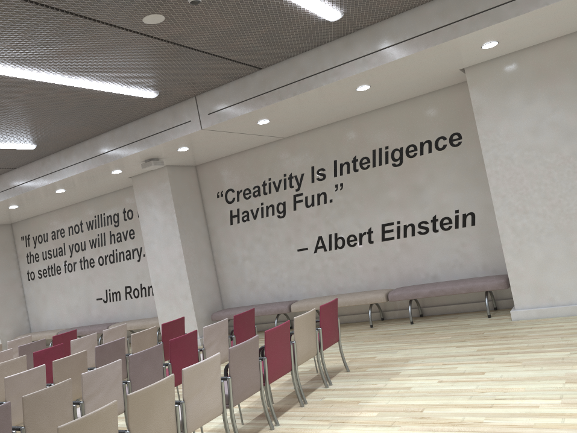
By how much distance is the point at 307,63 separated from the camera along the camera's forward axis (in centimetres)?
689

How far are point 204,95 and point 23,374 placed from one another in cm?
435

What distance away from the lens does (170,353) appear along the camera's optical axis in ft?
18.6

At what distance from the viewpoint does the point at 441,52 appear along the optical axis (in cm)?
632

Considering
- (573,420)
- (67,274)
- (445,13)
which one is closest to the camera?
(573,420)

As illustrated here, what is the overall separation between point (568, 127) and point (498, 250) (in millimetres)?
2158

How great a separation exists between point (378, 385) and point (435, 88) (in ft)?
15.7

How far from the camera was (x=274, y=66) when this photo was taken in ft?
23.4

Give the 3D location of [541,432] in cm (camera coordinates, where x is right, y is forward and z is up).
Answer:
(180, 380, -154)

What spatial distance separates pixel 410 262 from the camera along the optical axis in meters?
8.83

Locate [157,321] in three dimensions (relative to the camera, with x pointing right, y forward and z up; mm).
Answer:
(-2733, 11184, -2186)

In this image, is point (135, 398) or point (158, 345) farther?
point (158, 345)

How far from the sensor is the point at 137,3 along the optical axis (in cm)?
474

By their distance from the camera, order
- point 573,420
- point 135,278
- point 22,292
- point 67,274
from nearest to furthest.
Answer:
point 573,420, point 135,278, point 67,274, point 22,292

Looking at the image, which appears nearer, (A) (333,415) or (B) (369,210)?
(A) (333,415)

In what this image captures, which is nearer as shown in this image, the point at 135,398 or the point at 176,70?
the point at 135,398

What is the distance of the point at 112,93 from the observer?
704 cm

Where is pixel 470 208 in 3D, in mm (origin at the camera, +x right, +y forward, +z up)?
(2826, 8280, 117)

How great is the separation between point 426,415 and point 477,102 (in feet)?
14.7

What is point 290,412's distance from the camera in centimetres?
531

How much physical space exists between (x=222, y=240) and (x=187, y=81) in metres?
4.35

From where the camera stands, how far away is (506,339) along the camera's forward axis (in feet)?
20.9

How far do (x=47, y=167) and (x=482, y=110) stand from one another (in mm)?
7489
